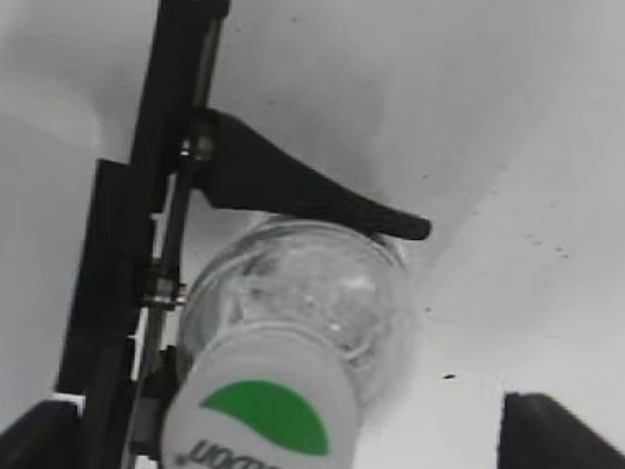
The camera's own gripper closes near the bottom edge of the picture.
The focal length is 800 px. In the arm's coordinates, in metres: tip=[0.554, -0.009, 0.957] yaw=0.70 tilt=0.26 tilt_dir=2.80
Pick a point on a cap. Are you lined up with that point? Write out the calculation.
Cap: pixel (259, 458)
Where the gripper would land: (292, 458)
Error right in the picture ~ -0.005 m
Error up in the picture ~ 0.000 m
Picture right, in the arm's axes = (cos(yaw), sin(yaw)) = (cos(0.70), sin(0.70)) = (0.765, 0.644)
Picture up, in the arm's axes = (-sin(yaw), cos(yaw)) = (-0.644, 0.765)
Move = error right * picture right + error up * picture up = -0.005 * (0.765, 0.644) + 0.000 * (-0.644, 0.765) = (-0.004, -0.003) m
New position = tip + move = (0.554, -0.009) + (-0.004, -0.003) = (0.550, -0.012) m
Distance to move = sqrt((-0.004)**2 + (-0.003)**2) = 0.005 m
Lined up (within 0.02 m)? 0.005 < 0.02, so yes
